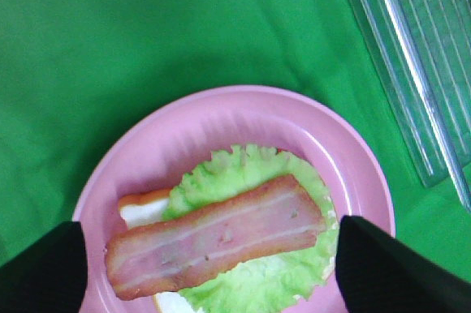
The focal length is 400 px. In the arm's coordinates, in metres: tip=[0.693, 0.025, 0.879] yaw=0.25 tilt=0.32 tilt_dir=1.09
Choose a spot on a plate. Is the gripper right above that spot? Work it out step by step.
Plate: pixel (177, 136)
Going straight down, the gripper lands at: (158, 163)
Error right in the image ≈ 0.013 m
Error up in the image ≈ 0.017 m
Image right, in the arm's axes = (cos(yaw), sin(yaw)) = (cos(0.25), sin(0.25)) = (0.969, 0.247)
Image up, in the arm's axes = (-sin(yaw), cos(yaw)) = (-0.247, 0.969)
Move = error right × image right + error up × image up = 0.013 × (0.969, 0.247) + 0.017 × (-0.247, 0.969) = (0.008, 0.020) m
Target = tip + move = (0.693, 0.025) + (0.008, 0.020) = (0.701, 0.045) m
Distance to move = √(0.008² + 0.020²) = 0.022 m
Lined up (within 0.02 m)? 0.022 ≥ 0.02, so no
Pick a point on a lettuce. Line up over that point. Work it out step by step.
Lettuce: pixel (248, 294)
Going straight down, the gripper lands at: (158, 163)
Error right in the image ≈ 0.055 m
Error up in the image ≈ -0.082 m
Image right, in the arm's axes = (cos(yaw), sin(yaw)) = (cos(0.25), sin(0.25)) = (0.969, 0.247)
Image up, in the arm's axes = (-sin(yaw), cos(yaw)) = (-0.247, 0.969)
Move = error right × image right + error up × image up = 0.055 × (0.969, 0.247) + (-0.082) × (-0.247, 0.969) = (0.074, -0.066) m
Target = tip + move = (0.693, 0.025) + (0.074, -0.066) = (0.767, -0.041) m
Distance to move = √(0.074² + (-0.066)²) = 0.099 m
Lined up before moving (within 0.02 m)? 0.099 ≥ 0.02, so no
